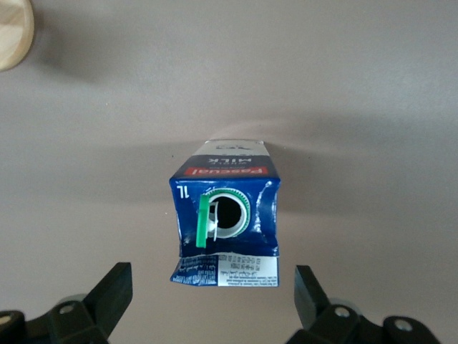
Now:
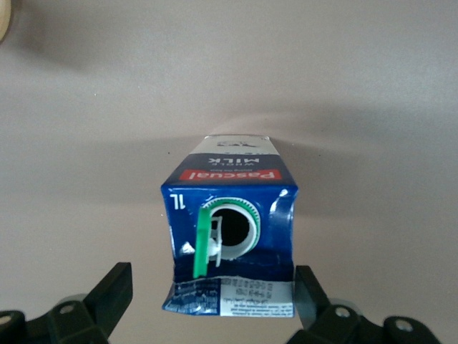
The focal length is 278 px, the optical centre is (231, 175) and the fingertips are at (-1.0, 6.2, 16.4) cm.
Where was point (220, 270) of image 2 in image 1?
[218, 248]
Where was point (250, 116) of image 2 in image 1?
[245, 123]
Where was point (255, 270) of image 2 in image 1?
[245, 247]
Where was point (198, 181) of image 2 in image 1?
[199, 176]
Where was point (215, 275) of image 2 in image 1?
[214, 252]
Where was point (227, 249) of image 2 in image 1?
[222, 230]
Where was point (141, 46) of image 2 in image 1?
[148, 61]
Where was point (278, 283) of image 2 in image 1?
[264, 258]
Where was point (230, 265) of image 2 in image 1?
[226, 243]
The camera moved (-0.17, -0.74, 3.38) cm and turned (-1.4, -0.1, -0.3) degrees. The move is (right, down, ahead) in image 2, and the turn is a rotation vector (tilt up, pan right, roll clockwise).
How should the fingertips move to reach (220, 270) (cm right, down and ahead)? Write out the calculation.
Same point in image 1: (218, 248)
Lens distortion: small
Corrected for the turn = (218, 248) rotated by (1.4, 0.1, 0.3) degrees = (218, 241)
Disparity in y = 241 - 270 = -29 px
Pixels from centre = 241 - 175 = 66 px
Depth = (focal length · move down - pixels from centre · move ahead) / disparity = (278 · (-0.74) - 66 · 3.38) / (-29) = (-205.72 - 223.08) / (-29) = -428.8 / (-29) = 14.8 cm
Right of the camera = (x - centre x) · depth / focal length = (220 - 231) · 14.8 / 278 = -0.6 cm
Down from the camera = (y - centre y) · depth / focal length = (270 - 175) · 14.8 / 278 = 5.1 cm
From the fingertips = (right, down, depth) - fingertips = (-0.6, 5.1, 14.8) - (-1.0, 6.2, 16.4) = (0.4, -1.1, -1.6) cm
Between the fingers? maybe
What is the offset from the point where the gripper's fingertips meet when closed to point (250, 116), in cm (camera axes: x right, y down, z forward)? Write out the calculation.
Same point in image 1: (245, 123)
Lens distortion: small
Corrected for the turn = (245, 123) rotated by (1.4, 0.1, 0.3) degrees = (246, 116)
Disparity in x = 246 - 250 = -4 px, too small to triangulate
Estimated depth ≈ 31.8 cm
Right of the camera = (x - centre x) · depth / focal length = (250 - 231) · 31.8 / 278 = 2.2 cm
Down from the camera = (y - centre y) · depth / focal length = (116 - 175) · 31.8 / 278 = -6.7 cm
From the fingertips = (right, down, depth) - fingertips = (2.2, -6.7, 31.8) - (-1.0, 6.2, 16.4) = (3.2, -12.9, 15.4) cm
Between the fingers? no
